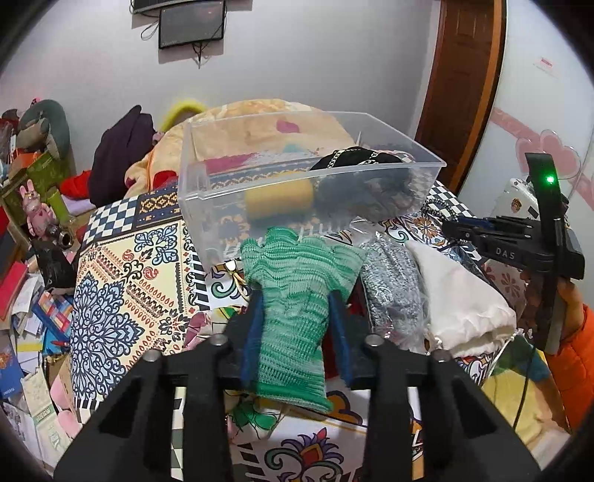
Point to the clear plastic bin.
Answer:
(208, 185)

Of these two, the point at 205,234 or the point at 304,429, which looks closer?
the point at 304,429

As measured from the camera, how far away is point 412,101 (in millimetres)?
1799

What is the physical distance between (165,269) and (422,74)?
2.58 m

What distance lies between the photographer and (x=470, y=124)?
1.36 metres

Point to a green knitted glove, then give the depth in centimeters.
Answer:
(297, 293), 11.5 centimeters

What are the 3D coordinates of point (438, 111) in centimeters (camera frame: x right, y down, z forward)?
(136.6, -124.6, 164.3)

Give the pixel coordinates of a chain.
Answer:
(356, 159)

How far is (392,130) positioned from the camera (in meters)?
0.26

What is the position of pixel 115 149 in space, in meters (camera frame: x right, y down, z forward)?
(-0.626, -0.308, 0.551)

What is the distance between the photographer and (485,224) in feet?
0.64

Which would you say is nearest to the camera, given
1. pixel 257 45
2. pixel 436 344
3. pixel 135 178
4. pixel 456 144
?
pixel 436 344

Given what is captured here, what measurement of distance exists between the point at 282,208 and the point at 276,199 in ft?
0.04

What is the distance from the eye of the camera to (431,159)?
0.21 metres

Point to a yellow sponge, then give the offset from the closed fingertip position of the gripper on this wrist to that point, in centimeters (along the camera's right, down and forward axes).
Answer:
(278,196), offset (-1.3, -6.4, 2.4)

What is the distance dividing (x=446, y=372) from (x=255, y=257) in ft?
0.38

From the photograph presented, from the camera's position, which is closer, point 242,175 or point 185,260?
point 185,260

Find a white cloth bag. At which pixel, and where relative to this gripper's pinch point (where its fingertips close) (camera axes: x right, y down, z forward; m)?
(460, 304), offset (0.121, 0.013, 0.002)

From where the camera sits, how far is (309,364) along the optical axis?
0.310 ft

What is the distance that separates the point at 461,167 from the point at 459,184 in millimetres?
118

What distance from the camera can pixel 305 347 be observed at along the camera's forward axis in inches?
3.88

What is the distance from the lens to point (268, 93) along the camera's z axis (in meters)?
1.35
